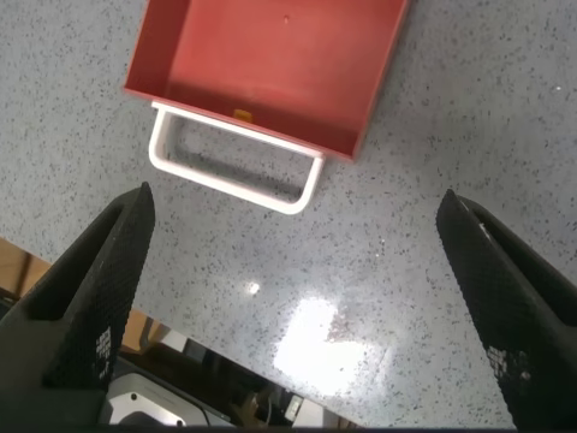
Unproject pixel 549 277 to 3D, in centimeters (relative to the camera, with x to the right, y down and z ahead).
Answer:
(5.7, 1.3, 8.8)

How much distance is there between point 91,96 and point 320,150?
257 millimetres

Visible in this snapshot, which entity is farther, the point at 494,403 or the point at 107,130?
the point at 107,130

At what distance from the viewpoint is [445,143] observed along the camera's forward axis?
1.060 feet

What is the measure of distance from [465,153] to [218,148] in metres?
0.212

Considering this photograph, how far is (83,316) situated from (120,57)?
377mm

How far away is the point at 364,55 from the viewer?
0.331 metres

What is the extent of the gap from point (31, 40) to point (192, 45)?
0.191m

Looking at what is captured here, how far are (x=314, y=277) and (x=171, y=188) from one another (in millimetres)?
160

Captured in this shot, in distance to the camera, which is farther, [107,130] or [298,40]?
[107,130]

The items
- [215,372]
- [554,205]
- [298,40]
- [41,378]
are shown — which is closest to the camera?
[41,378]

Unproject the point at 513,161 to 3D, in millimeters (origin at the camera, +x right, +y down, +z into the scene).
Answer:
(175, -43, 313)

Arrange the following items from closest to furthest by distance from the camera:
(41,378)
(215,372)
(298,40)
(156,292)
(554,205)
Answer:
(41,378)
(554,205)
(298,40)
(156,292)
(215,372)

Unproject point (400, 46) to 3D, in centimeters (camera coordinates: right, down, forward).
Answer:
(9.2, -14.0, 32.8)

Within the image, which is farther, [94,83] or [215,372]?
[215,372]

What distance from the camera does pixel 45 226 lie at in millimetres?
404

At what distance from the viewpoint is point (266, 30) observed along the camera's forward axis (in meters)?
0.348

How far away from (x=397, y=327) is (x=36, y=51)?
456 mm

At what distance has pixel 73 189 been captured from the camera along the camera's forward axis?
39.5 centimetres

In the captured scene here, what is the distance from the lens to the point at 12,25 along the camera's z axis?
0.405m

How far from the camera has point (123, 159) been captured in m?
0.382

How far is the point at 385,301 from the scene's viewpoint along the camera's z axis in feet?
1.100

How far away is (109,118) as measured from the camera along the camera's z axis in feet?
1.261
